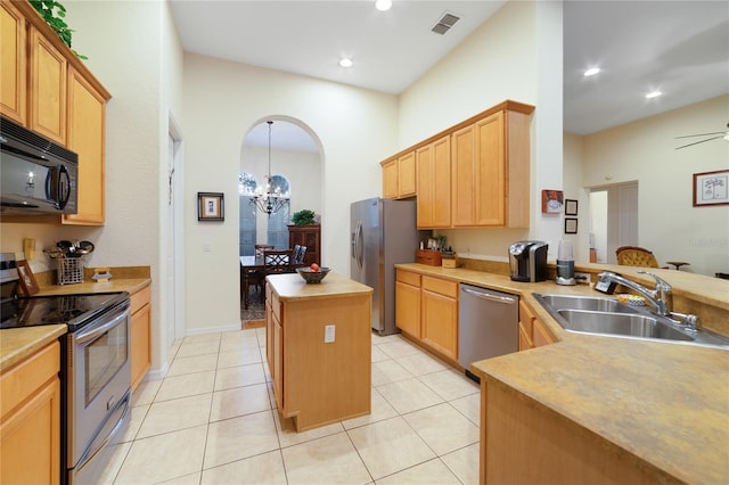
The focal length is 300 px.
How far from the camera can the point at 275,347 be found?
2.21 metres

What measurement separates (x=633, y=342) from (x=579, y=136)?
6.66 meters

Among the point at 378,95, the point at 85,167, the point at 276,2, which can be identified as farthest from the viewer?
the point at 378,95

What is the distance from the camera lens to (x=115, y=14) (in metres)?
2.47

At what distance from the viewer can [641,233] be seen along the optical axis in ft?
17.2

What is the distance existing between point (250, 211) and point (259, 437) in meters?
6.28

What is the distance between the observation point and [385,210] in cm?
361

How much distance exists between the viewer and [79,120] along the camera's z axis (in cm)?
211

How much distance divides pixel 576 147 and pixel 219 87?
6694mm

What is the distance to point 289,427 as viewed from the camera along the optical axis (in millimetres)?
1954

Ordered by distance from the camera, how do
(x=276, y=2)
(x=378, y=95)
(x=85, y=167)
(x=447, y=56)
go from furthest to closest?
(x=378, y=95) → (x=447, y=56) → (x=276, y=2) → (x=85, y=167)

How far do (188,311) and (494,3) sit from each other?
468 cm

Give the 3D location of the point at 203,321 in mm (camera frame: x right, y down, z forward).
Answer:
(-1978, 971, 3693)

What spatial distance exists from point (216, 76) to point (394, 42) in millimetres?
2230

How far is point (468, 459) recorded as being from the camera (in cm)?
168

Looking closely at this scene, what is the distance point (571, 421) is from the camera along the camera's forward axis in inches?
26.4

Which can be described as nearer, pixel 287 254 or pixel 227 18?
pixel 227 18

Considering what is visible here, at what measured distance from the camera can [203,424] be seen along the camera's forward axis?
6.50ft

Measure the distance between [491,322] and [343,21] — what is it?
330 centimetres

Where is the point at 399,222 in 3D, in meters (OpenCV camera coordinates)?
(0.43, -0.25, 3.72)

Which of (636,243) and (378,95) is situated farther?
(636,243)

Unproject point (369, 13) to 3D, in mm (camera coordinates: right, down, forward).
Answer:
(52, -2322, 3045)

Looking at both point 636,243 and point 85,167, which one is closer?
point 85,167
